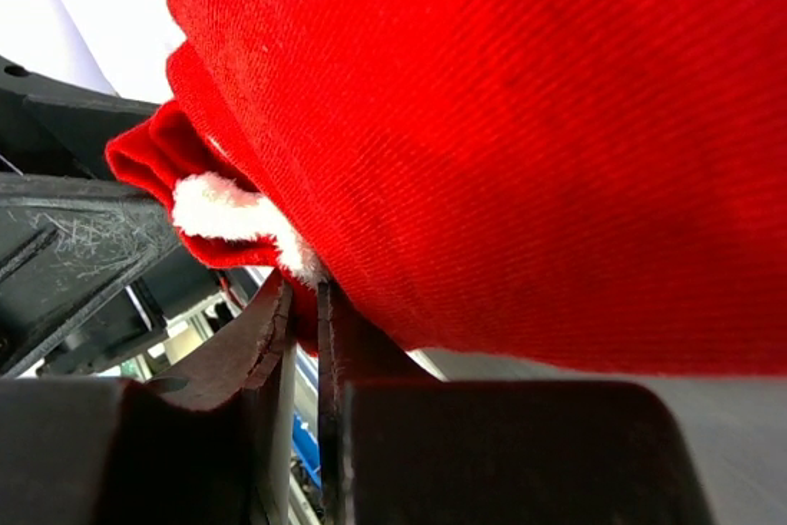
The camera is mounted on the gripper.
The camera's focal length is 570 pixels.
**Question:** Give the straight-line distance between the red sock at (513, 96) and the tool tip. Round it.
**Answer:** about 4 inches

